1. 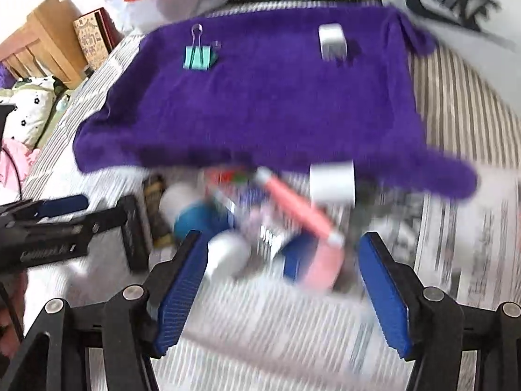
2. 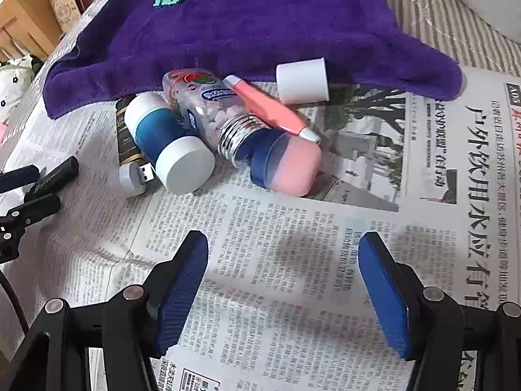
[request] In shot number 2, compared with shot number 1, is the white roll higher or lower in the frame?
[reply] higher
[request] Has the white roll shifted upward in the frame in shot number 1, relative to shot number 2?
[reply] no
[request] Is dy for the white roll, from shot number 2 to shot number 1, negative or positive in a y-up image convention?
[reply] negative
